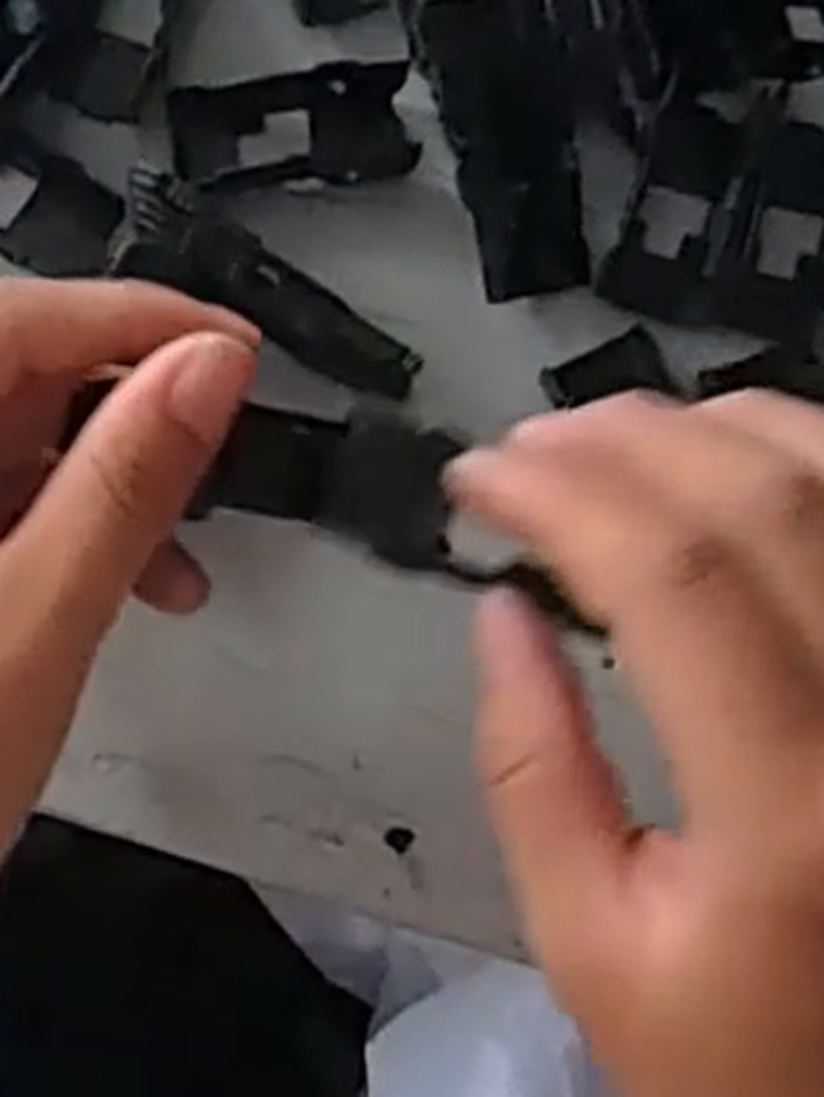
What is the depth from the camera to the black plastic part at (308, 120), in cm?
34.7
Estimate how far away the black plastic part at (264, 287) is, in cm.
33.3
